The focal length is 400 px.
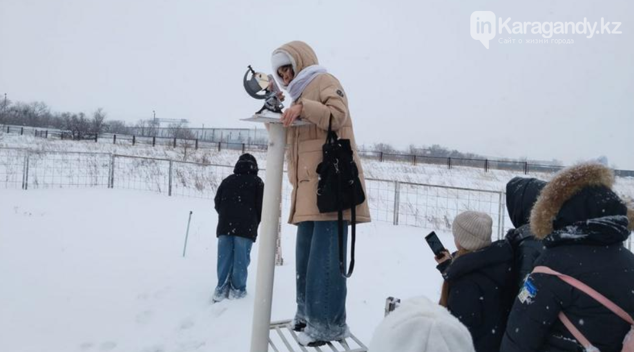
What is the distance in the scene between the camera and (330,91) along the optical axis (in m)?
2.09

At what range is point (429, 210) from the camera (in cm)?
1094

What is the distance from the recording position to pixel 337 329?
6.97 feet

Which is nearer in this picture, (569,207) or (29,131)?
(569,207)

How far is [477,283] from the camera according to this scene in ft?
6.21

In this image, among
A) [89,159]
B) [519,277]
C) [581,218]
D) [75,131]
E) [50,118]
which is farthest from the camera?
[50,118]

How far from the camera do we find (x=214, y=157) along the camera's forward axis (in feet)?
74.2

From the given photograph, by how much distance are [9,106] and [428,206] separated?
2564 inches

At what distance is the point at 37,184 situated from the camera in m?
11.3

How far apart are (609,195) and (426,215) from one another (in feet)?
27.5

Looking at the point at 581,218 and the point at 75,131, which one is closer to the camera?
the point at 581,218

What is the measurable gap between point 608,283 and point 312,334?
4.35 ft

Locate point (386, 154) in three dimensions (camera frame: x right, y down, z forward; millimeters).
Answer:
(5124, -1582, 29609)

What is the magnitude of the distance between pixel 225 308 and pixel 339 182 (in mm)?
2332

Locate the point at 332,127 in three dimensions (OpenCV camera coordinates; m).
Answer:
(0.08, -0.25, 2.06)

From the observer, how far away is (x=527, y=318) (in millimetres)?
1575

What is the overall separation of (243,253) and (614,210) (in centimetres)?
335

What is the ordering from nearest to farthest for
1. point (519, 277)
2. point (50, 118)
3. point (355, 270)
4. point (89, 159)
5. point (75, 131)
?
1. point (519, 277)
2. point (355, 270)
3. point (89, 159)
4. point (75, 131)
5. point (50, 118)

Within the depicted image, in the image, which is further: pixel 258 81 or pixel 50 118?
pixel 50 118

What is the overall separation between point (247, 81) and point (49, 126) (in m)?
59.3

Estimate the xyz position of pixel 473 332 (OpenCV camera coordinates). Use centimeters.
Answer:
(73, 74, 190)

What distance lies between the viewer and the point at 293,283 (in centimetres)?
442

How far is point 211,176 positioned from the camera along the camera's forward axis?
13414mm
